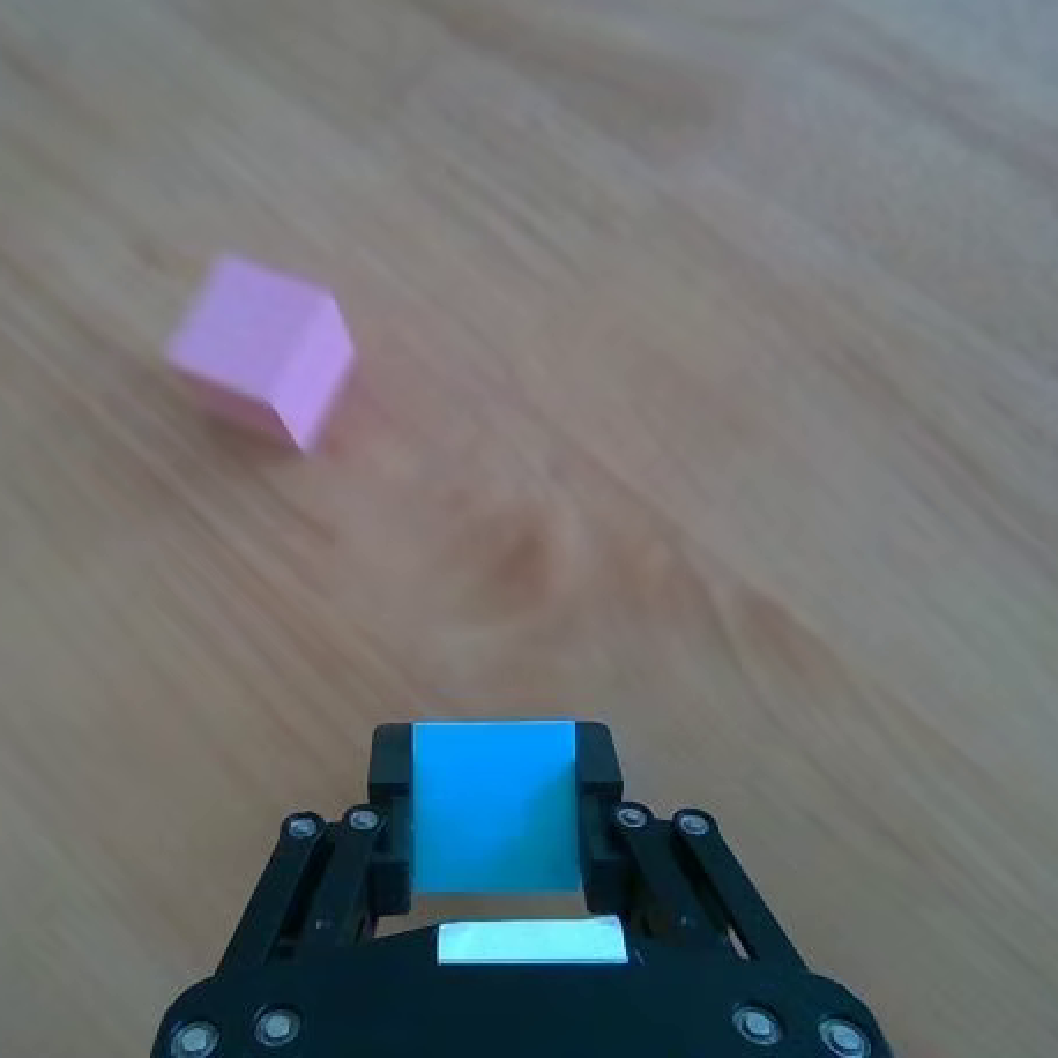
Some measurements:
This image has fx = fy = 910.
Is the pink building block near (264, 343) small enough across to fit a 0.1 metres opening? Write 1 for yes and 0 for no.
1
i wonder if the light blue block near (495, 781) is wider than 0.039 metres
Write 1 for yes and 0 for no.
0
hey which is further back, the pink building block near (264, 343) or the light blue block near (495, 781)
The pink building block.
